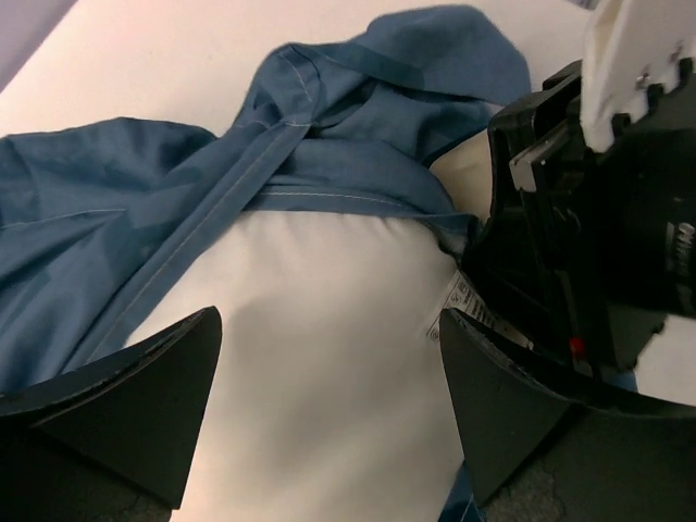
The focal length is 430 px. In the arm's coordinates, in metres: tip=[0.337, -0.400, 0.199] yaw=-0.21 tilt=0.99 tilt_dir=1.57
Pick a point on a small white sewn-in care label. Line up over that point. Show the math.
Small white sewn-in care label: pixel (458, 298)
Where the gripper would land: (351, 313)
Gap right in the picture: about 0.039 m
Gap up in the picture: about 0.006 m
Picture right, in the arm's axes = (cos(yaw), sin(yaw)) = (cos(-0.21), sin(-0.21)) = (0.978, -0.208)
Picture up, in the arm's axes = (-sin(yaw), cos(yaw)) = (0.208, 0.978)
Move = gap right * picture right + gap up * picture up = 0.039 * (0.978, -0.208) + 0.006 * (0.208, 0.978) = (0.039, -0.002) m
New position = tip + move = (0.337, -0.400) + (0.039, -0.002) = (0.376, -0.402) m
Distance to move = sqrt(0.039^2 + (-0.002)^2) = 0.039 m
Lined up before the move (within 0.02 m)? 0.039 >= 0.02, so no
